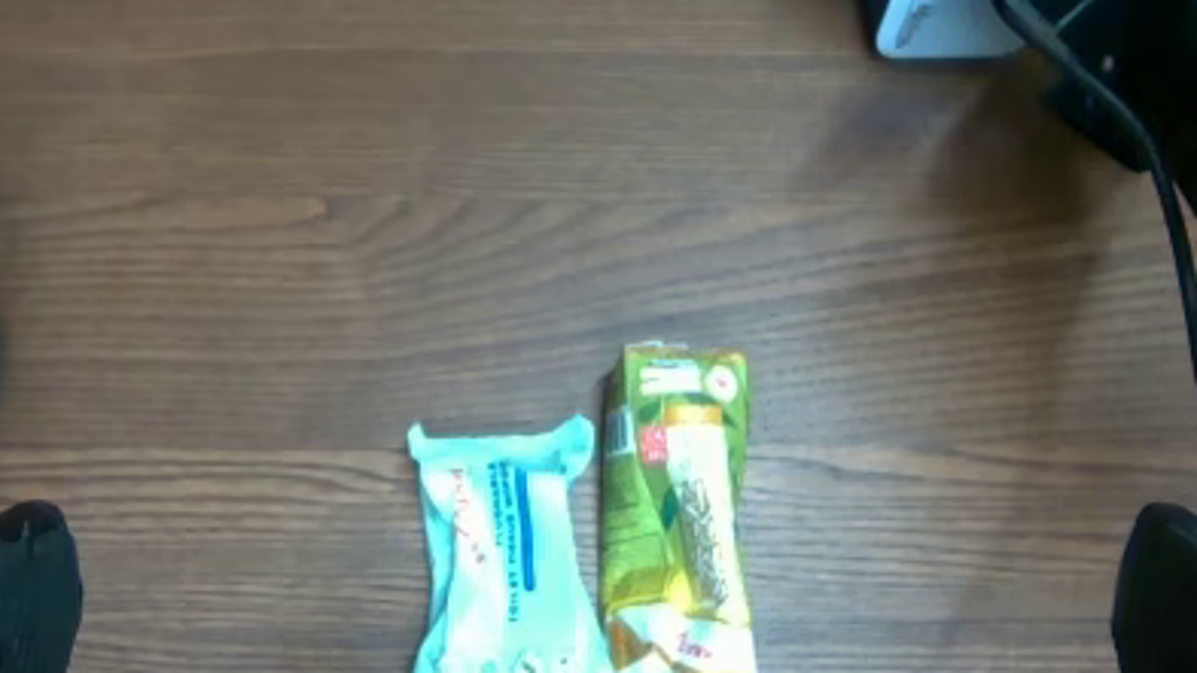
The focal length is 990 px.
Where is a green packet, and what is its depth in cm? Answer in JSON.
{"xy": [680, 391], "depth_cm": 39.8}
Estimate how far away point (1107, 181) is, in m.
0.51
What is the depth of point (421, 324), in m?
0.45
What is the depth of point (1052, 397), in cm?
45.8
